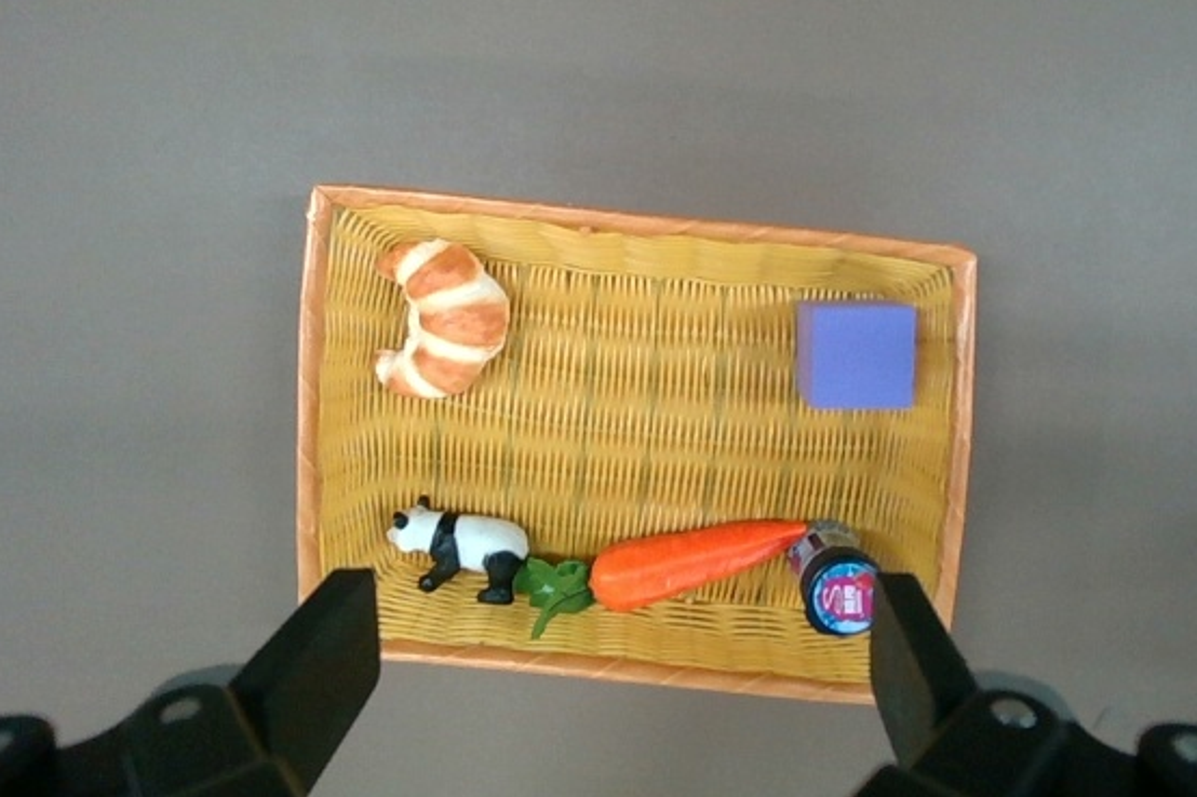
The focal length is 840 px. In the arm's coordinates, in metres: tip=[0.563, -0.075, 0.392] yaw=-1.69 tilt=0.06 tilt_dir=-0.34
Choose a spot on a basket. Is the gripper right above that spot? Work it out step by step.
Basket: at (634, 413)
Going straight down, the gripper lands at: (655, 379)
Offset right in the picture ≈ -0.015 m
Offset up in the picture ≈ -0.022 m
Picture right, in the arm's axes = (cos(yaw), sin(yaw)) = (cos(-1.69), sin(-1.69)) = (-0.119, -0.993)
Picture up, in the arm's axes = (-sin(yaw), cos(yaw)) = (0.993, -0.119)
Move = offset right · picture right + offset up · picture up = -0.015 · (-0.119, -0.993) + (-0.022) · (0.993, -0.119) = (-0.020, 0.018) m
Target = tip + move = (0.563, -0.075) + (-0.020, 0.018) = (0.543, -0.057) m
Length of the move = √((-0.020)² + 0.018²) = 0.027 m
Lined up (within 0.02 m)? 0.027 ≥ 0.02, so no
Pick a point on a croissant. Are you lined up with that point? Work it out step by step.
Croissant: at (456, 305)
Going straight down, the gripper lands at: (655, 379)
Offset right in the picture ≈ -0.117 m
Offset up in the picture ≈ 0.052 m
Picture right, in the arm's axes = (cos(yaw), sin(yaw)) = (cos(-1.69), sin(-1.69)) = (-0.119, -0.993)
Picture up, in the arm's axes = (-sin(yaw), cos(yaw)) = (0.993, -0.119)
Move = offset right · picture right + offset up · picture up = -0.117 · (-0.119, -0.993) + 0.052 · (0.993, -0.119) = (0.066, 0.110) m
Target = tip + move = (0.563, -0.075) + (0.066, 0.110) = (0.629, 0.035) m
Length of the move = √(0.066² + 0.110²) = 0.128 m
Lined up (within 0.02 m)? 0.128 ≥ 0.02, so no
